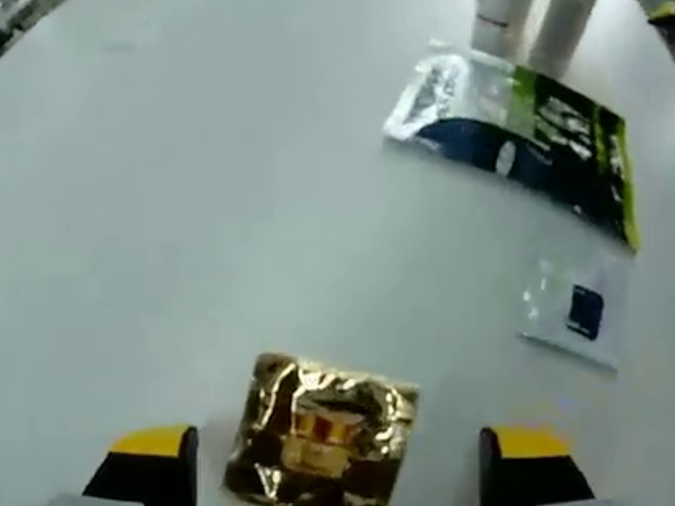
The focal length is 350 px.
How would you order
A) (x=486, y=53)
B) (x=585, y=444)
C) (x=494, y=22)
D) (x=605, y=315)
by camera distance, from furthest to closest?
(x=486, y=53) > (x=494, y=22) > (x=605, y=315) > (x=585, y=444)

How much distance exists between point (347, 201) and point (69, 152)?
212mm

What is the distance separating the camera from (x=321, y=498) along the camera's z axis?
10.7cm

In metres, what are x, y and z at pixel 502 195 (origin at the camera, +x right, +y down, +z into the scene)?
(0.082, -0.030, 0.159)

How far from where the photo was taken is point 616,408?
0.112m

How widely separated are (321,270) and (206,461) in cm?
9.4

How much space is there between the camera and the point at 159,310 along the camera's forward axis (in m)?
0.141

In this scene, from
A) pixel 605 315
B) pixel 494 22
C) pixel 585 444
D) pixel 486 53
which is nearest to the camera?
pixel 585 444

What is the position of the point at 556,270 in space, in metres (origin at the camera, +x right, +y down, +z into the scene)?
(0.104, 0.007, 0.142)

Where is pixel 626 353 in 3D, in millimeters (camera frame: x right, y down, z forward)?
(144, 47, 122)

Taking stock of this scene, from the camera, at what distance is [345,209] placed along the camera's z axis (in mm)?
159

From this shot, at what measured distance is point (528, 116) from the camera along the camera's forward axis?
0.178 m

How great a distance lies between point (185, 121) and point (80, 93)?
15.7 centimetres

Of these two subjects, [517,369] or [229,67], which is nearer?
[517,369]

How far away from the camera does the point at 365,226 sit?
155 millimetres

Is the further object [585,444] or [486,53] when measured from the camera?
[486,53]

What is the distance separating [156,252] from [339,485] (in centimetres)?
13.3

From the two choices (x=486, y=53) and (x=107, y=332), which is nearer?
(x=107, y=332)

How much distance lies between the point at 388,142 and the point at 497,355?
0.382 feet

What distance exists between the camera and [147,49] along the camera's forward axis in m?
0.242

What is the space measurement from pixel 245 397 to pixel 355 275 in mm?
67

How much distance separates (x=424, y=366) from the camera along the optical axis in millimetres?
128

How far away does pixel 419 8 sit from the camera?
245 millimetres
